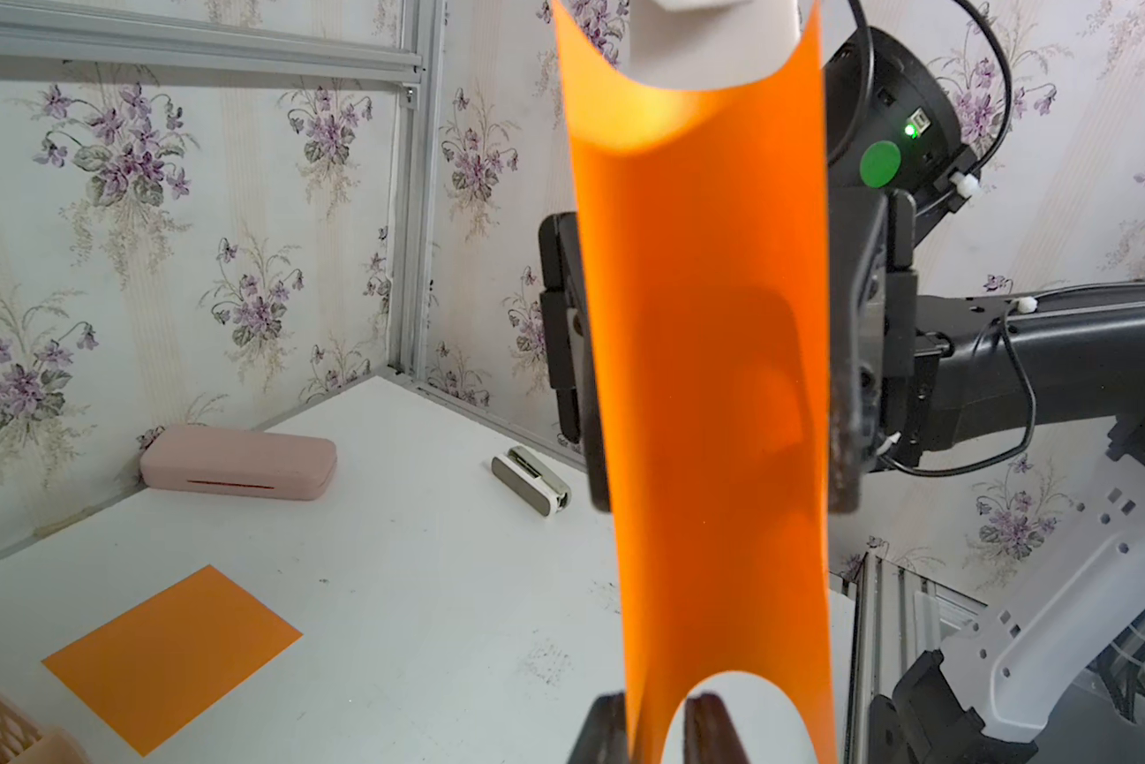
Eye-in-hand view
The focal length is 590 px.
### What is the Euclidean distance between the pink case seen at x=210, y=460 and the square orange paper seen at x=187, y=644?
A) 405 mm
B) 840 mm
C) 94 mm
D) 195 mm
D

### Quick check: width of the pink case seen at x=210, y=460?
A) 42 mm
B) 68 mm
B

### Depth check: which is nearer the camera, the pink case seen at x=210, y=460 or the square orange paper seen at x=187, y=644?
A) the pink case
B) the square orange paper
B

